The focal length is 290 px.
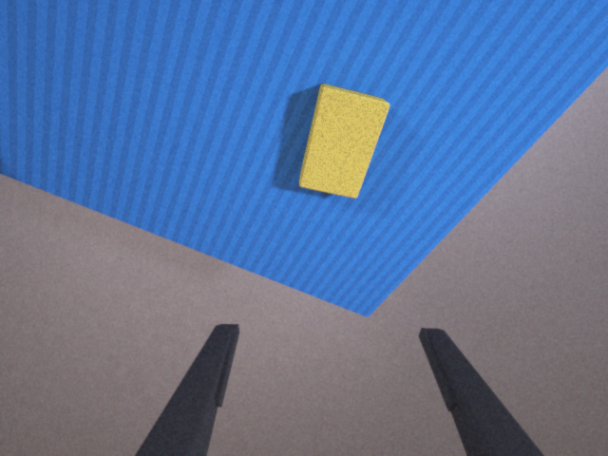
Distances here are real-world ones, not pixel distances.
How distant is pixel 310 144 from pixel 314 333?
1331 mm

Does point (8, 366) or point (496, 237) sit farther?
point (8, 366)

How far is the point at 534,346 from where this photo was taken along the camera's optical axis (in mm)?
1529

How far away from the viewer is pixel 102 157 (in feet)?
1.240

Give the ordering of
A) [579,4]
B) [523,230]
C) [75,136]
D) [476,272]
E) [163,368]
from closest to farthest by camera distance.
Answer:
[579,4] → [75,136] → [523,230] → [476,272] → [163,368]

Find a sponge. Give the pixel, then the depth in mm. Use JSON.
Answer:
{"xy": [341, 140], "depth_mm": 325}

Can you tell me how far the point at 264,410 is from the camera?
6.296 ft

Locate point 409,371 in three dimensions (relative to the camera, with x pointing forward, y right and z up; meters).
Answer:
(1.666, 0.601, -0.817)

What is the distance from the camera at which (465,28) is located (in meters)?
0.300

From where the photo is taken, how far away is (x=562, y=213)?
110.5cm

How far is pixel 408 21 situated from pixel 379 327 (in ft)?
4.559

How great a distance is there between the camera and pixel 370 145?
0.328 meters

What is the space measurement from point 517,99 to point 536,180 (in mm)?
906

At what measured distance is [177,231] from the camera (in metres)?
0.438

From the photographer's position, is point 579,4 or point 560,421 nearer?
point 579,4

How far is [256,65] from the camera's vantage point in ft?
1.049

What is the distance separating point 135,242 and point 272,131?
42.60 inches

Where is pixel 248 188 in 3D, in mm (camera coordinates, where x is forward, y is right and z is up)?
(399, -76, 54)
